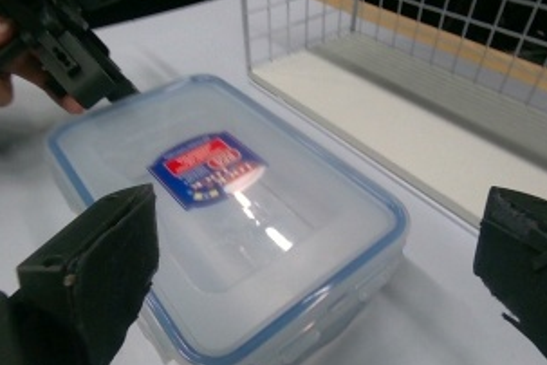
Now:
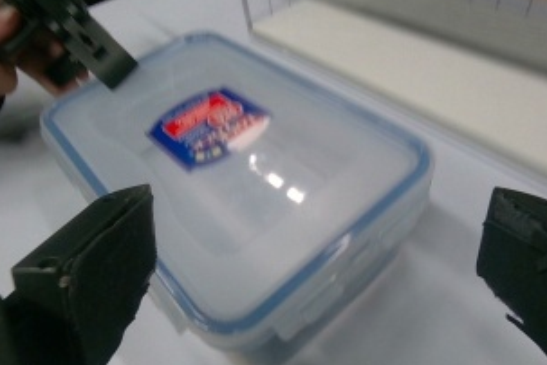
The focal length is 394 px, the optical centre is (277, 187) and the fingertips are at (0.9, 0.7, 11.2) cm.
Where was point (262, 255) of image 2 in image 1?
[248, 297]
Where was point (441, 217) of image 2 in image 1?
[412, 274]
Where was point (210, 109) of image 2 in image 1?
[210, 152]
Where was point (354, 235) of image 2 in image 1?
[334, 285]
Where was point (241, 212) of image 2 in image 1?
[231, 254]
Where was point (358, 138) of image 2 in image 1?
[344, 194]
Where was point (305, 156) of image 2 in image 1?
[296, 206]
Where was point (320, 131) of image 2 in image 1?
[310, 184]
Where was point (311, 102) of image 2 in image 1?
[304, 155]
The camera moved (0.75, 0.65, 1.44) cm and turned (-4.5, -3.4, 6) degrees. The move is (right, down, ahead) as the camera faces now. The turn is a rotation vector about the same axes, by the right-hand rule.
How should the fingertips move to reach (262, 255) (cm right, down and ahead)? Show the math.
Same point in image 1: (248, 297)
Lens distortion: small
Corrected for the turn = (248, 297) rotated by (4.5, 3.4, -6) degrees = (282, 265)
Shift in x = 282 - 262 = 20 px
Pixels from centre = 282 - 277 = 5 px
Depth = (focal length · move right - pixels from centre · move ahead) / shift = (394 · 0.75 - 5 · 1.44) / 20 = (295.5 - 7.2) / 20 = 288.3 / 20 = 14.4 cm
Right of the camera = (x - centre x) · depth / focal length = (262 - 277) · 14.4 / 394 = -0.5 cm
Down from the camera = (y - centre y) · depth / focal length = (255 - 187) · 14.4 / 394 = 2.5 cm
Offset = (right, down, depth) - fingertips = (-0.5, 2.5, 14.4) - (0.9, 0.7, 11.2) = (-1.4, 1.8, 3.2) cm
Between the fingers? no
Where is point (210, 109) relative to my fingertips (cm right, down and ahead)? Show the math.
Same point in image 1: (210, 152)
Lens distortion: small
Corrected for the turn = (210, 152) rotated by (4.5, 3.4, -6) degrees = (228, 127)
Shift in x = 228 - 210 = 18 px
Pixels from centre = 228 - 277 = -49 px
Depth = (focal length · move right - pixels from centre · move ahead) / shift = (394 · 0.75 - (-49) · 1.44) / 18 = (295.5 - (-70.56)) / 18 = 366.06 / 18 = 20.3 cm
Right of the camera = (x - centre x) · depth / focal length = (210 - 277) · 20.3 / 394 = -3.5 cm
Down from the camera = (y - centre y) · depth / focal length = (109 - 187) · 20.3 / 394 = -4.0 cm
Offset = (right, down, depth) - fingertips = (-3.5, -4.0, 20.3) - (0.9, 0.7, 11.2) = (-4.4, -4.7, 9.1) cm
Between the fingers? no
